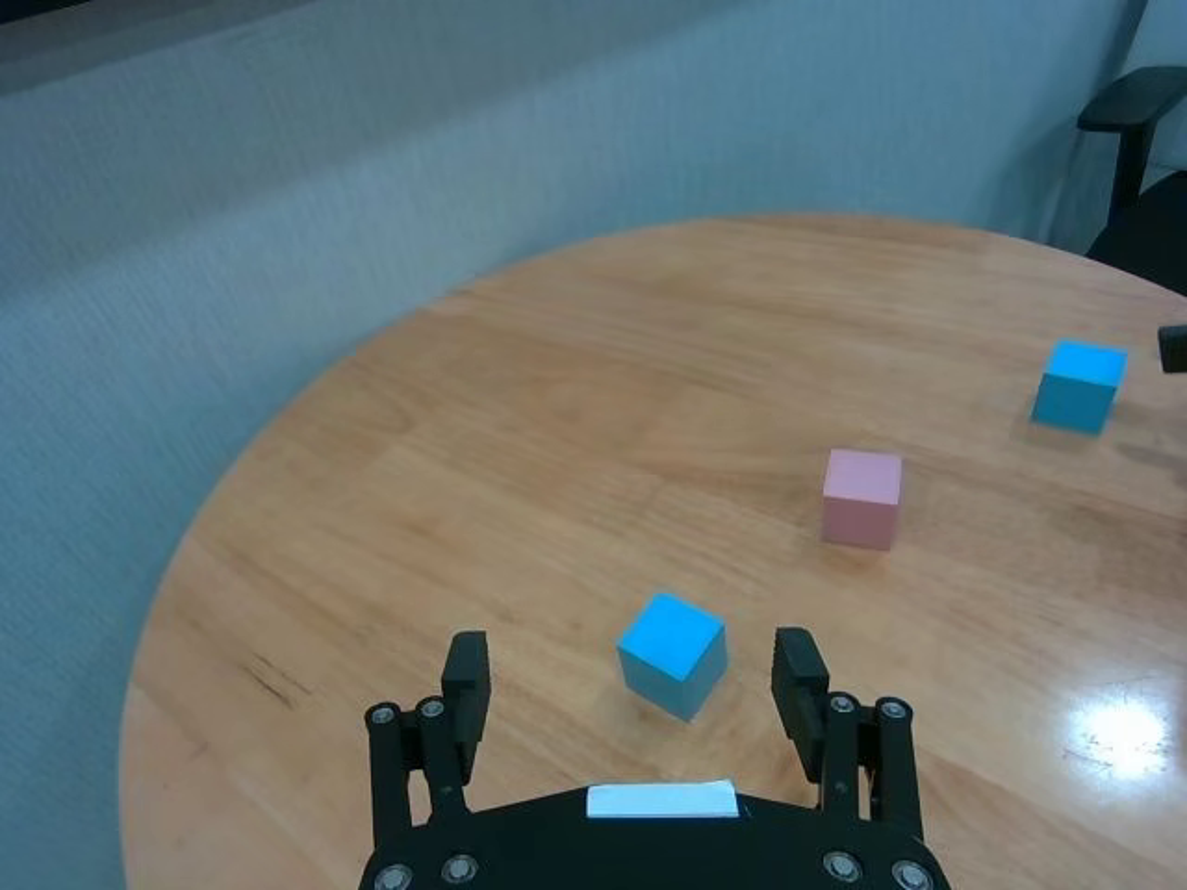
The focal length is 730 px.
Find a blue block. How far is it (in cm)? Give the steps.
Pixel: (674, 659)
Endpoints: (647, 697), (700, 610)
Size in pixels = sqrt((700 - 647)**2 + (697 - 610)**2) = 102 px
Actual size ~ 4.0 cm
Distance = focal length * actual size / size in pixels = 730 * 4.0 / 102 = 28.6 cm
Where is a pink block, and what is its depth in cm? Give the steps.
Pixel: (863, 481)
Endpoints: (855, 544), (867, 454)
Size in pixels = sqrt((867 - 855)**2 + (544 - 454)**2) = 91 px
Actual size ~ 4.0 cm
Distance = focal length * actual size / size in pixels = 730 * 4.0 / 91 = 32.1 cm
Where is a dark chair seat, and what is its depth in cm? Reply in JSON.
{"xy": [1143, 241], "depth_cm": 101.1}
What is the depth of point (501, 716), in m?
0.293
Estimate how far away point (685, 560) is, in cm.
33.6
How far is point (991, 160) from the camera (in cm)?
102.8
